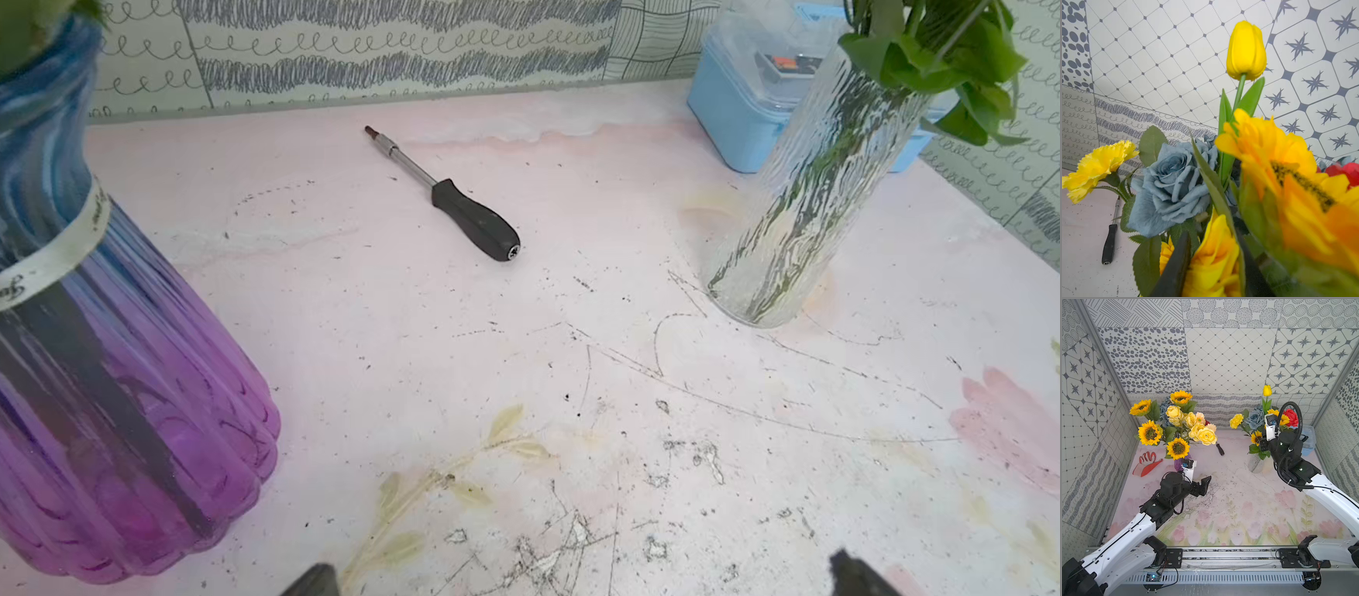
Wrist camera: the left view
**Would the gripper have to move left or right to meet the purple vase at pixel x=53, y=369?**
I'd say left.

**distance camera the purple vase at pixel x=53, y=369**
It's roughly 6.3 in from the lens.

